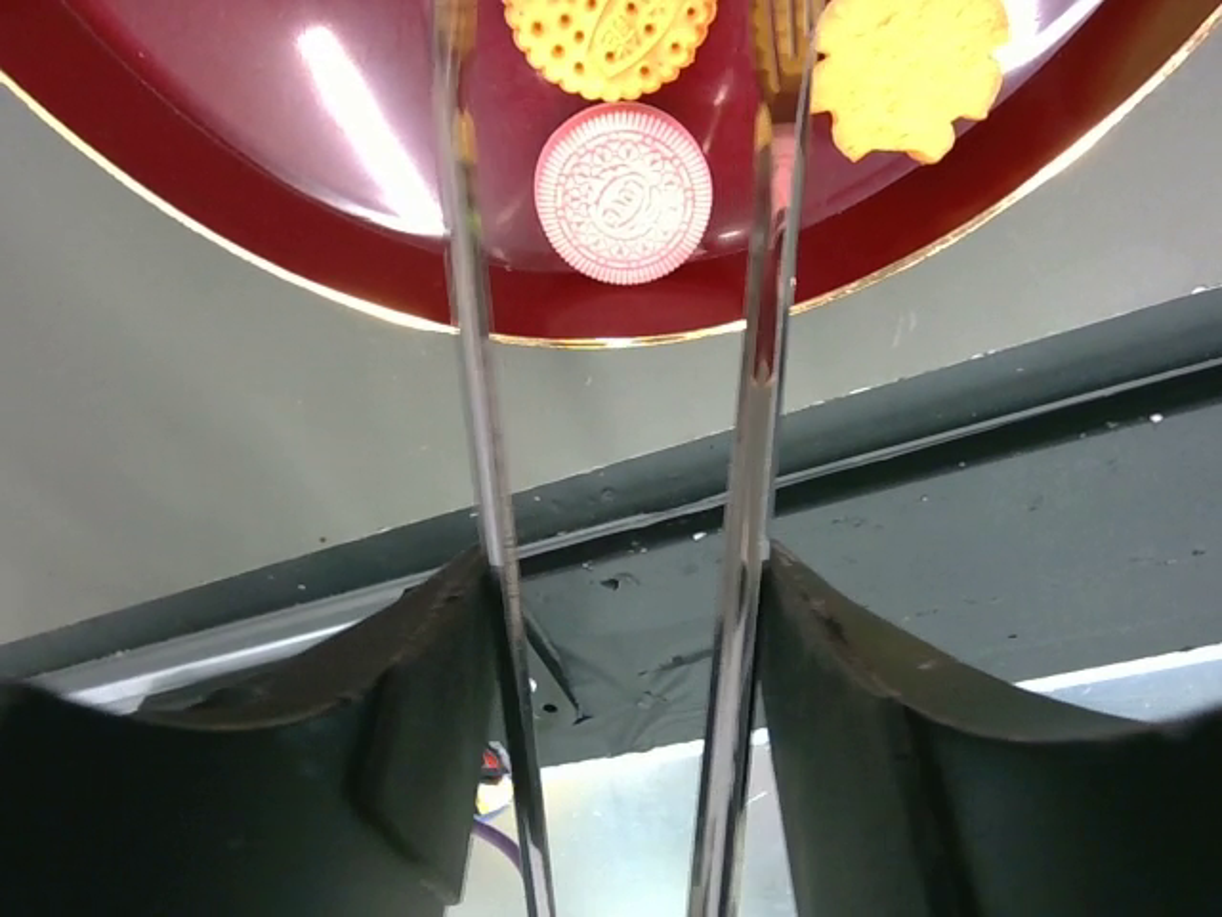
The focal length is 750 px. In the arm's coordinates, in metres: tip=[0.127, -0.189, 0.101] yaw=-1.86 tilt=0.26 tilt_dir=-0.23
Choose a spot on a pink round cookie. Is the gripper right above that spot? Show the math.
Pink round cookie: at (621, 172)
Going straight down, the gripper lands at: (633, 345)
Gap right in the image ≈ -0.003 m
Gap up in the image ≈ 0.055 m
Image right, in the arm's axes = (cos(yaw), sin(yaw)) = (cos(-1.86), sin(-1.86)) = (-0.285, -0.958)
Image up, in the arm's axes = (-sin(yaw), cos(yaw)) = (0.958, -0.285)
Move = gap right × image right + gap up × image up = -0.003 × (-0.285, -0.958) + 0.055 × (0.958, -0.285) = (0.054, -0.013) m
New position = tip + move = (0.127, -0.189) + (0.054, -0.013) = (0.181, -0.202) m
Length of the move = √(0.054² + (-0.013)²) = 0.056 m
Lined up (within 0.02 m)? 0.056 ≥ 0.02, so no
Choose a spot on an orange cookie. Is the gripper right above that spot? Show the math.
Orange cookie: at (604, 48)
Going straight down, the gripper lands at: (633, 345)
Gap right in the image ≈ -0.006 m
Gap up in the image ≈ 0.082 m
Image right, in the arm's axes = (cos(yaw), sin(yaw)) = (cos(-1.86), sin(-1.86)) = (-0.285, -0.958)
Image up, in the arm's axes = (-sin(yaw), cos(yaw)) = (0.958, -0.285)
Move = gap right × image right + gap up × image up = -0.006 × (-0.285, -0.958) + 0.082 × (0.958, -0.285) = (0.080, -0.018) m
New position = tip + move = (0.127, -0.189) + (0.080, -0.018) = (0.207, -0.207) m
Length of the move = √(0.080² + (-0.018)²) = 0.082 m
Lined up (within 0.02 m)? 0.082 ≥ 0.02, so no
